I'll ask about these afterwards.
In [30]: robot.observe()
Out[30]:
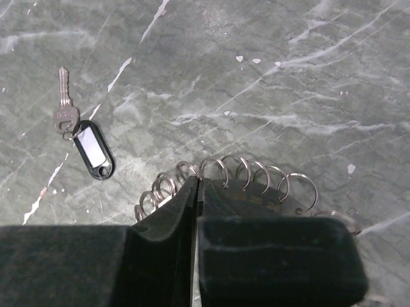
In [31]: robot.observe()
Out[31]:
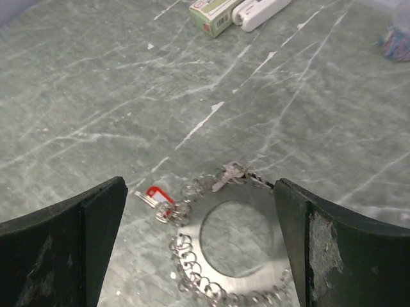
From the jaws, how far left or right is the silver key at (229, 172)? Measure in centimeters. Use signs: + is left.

-2.8

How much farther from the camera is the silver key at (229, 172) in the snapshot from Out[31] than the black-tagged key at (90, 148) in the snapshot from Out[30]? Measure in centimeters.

13.5

